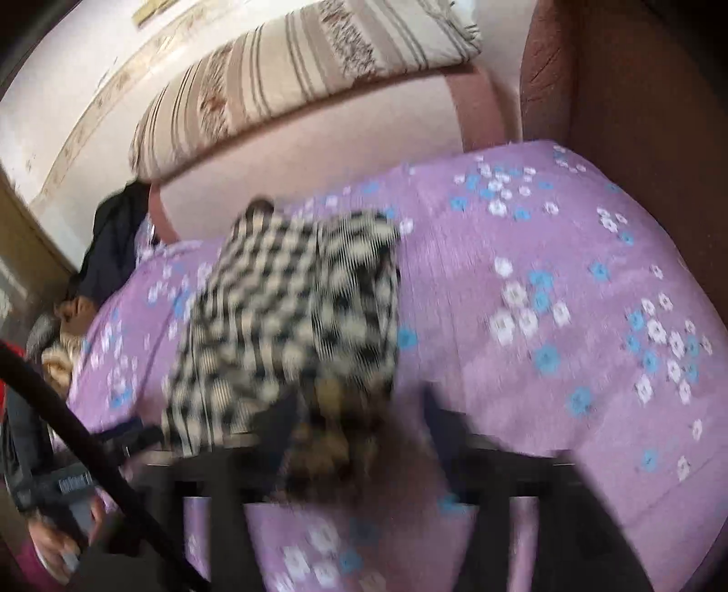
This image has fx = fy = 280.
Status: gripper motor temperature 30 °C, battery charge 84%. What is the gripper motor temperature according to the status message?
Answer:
30 °C
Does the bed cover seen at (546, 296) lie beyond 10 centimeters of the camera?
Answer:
yes
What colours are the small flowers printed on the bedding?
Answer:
White and blue
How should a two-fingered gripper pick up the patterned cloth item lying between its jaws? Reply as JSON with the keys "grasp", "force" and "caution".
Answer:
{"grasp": "pinch a fold of the fabric near an edge", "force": "gentle but firm", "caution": "avoid catching the sheet underneath"}
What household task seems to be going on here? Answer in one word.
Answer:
Folding
